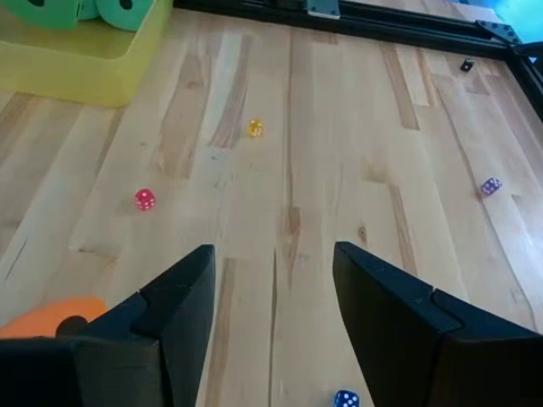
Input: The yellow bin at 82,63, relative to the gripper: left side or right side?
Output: left
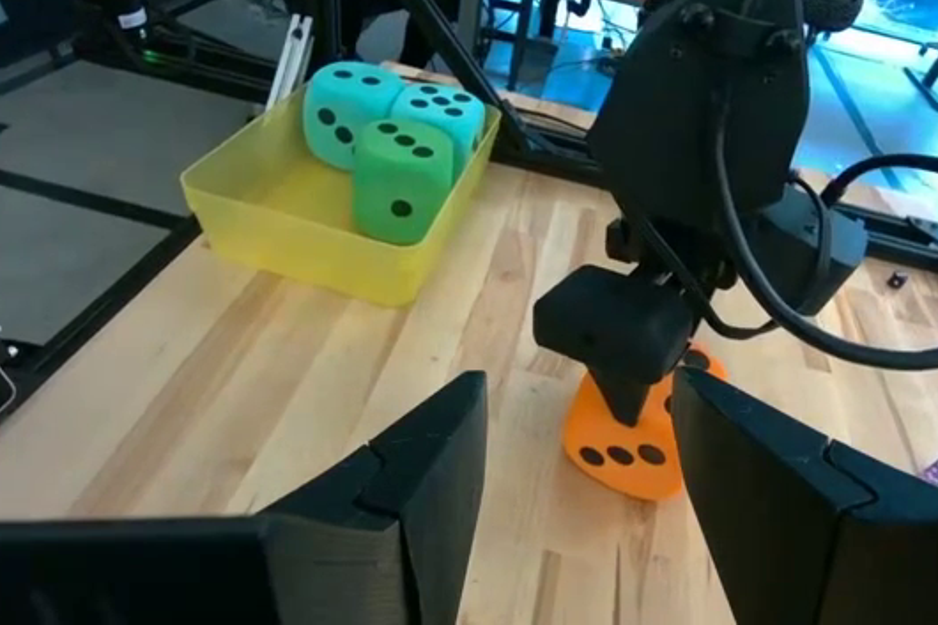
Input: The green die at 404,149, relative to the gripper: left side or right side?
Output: left
